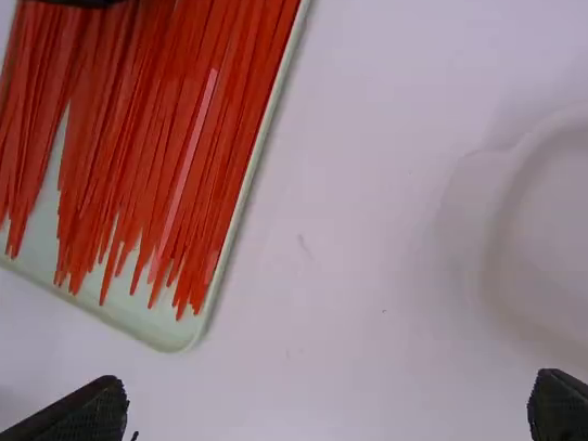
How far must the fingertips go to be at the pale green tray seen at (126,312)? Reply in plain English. About 0.308 m from the pale green tray.
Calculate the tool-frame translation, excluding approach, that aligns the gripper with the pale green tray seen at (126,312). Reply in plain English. Go 0.168 m left and 0.134 m down.
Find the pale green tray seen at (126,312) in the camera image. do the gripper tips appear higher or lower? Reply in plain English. The gripper tips are lower in the camera image.
